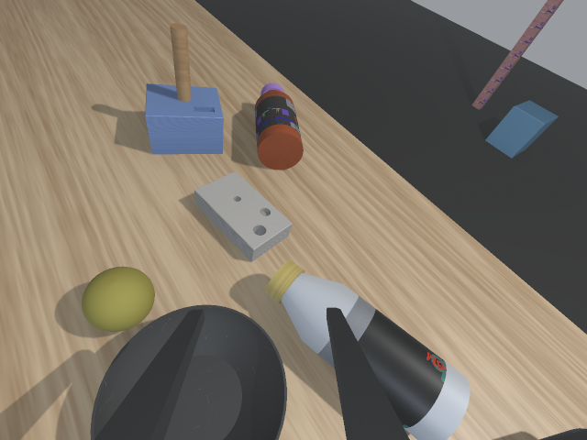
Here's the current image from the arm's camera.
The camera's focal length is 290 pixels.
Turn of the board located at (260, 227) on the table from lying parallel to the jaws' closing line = 45°
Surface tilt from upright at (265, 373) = 41°
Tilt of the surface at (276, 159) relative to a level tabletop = 90°
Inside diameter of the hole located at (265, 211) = 0.009 meters
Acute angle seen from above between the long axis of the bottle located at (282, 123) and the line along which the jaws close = 84°
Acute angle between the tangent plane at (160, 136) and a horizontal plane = 90°
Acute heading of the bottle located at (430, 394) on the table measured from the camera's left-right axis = 37°
